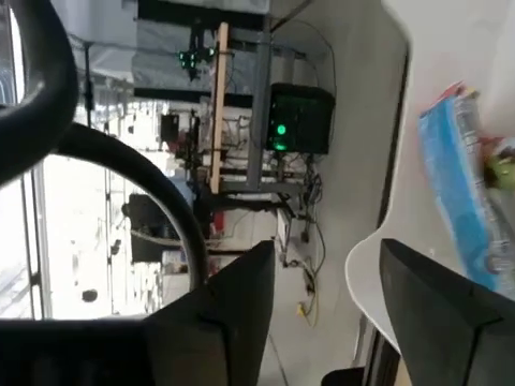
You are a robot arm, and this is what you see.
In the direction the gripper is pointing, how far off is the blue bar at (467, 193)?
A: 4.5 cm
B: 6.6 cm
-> B: 6.6 cm
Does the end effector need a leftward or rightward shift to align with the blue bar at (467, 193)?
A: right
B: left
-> A: right
